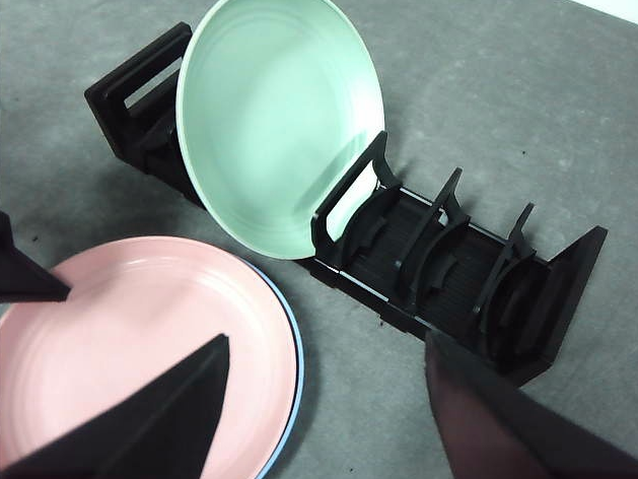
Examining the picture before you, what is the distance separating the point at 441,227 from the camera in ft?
1.29

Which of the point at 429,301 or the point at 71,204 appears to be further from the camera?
the point at 71,204

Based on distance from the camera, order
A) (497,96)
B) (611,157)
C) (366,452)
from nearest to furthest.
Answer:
1. (366,452)
2. (611,157)
3. (497,96)

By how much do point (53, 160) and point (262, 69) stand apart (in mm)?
234

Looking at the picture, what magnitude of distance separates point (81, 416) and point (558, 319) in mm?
323

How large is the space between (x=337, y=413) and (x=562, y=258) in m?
0.21

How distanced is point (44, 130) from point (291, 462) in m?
0.39

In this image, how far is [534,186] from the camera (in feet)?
1.43

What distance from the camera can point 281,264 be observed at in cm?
38.9

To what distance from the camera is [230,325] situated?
1.164 ft

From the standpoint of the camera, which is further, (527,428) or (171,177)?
(171,177)

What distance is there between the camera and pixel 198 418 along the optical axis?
3.92 inches

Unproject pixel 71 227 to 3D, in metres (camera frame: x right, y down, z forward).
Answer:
(-0.214, -0.010, 0.402)

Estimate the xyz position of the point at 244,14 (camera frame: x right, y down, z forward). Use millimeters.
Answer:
(-51, -154, 315)

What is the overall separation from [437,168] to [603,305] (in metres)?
0.18

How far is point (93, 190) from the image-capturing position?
42.3 centimetres

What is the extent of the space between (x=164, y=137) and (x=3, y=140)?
0.555ft

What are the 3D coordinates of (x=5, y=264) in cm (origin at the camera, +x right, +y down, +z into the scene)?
(-18.6, 1.5, 27.6)

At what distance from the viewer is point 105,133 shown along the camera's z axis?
16.28 inches

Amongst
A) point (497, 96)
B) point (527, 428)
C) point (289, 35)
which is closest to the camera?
point (527, 428)

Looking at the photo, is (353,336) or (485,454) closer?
(485,454)

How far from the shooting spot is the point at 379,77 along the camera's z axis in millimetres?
509

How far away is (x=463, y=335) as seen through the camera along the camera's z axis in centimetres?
34.0
